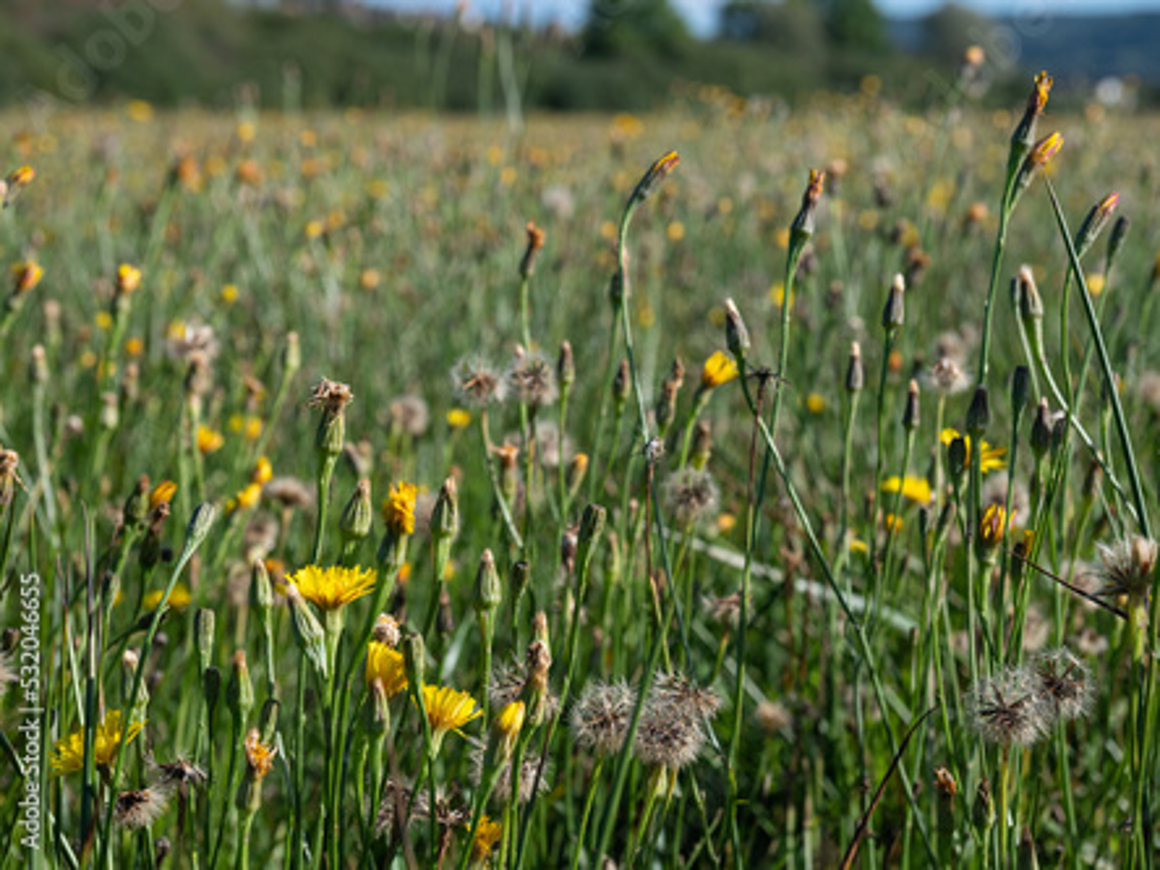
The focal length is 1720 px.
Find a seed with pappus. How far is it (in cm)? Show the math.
Pixel: (1009, 709)
Edge pixels: (973, 688), (1046, 730)
Size in the image = √((1046 − 973)² + (730 − 688)²) = 84 px
Physical size ≈ 2.8 cm
Distance = focal length × physical size ÷ size in the image = 1720 × 2.8 ÷ 84 = 57.3 cm
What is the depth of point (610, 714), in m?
0.597
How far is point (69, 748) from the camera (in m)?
0.584
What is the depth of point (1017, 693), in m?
0.574
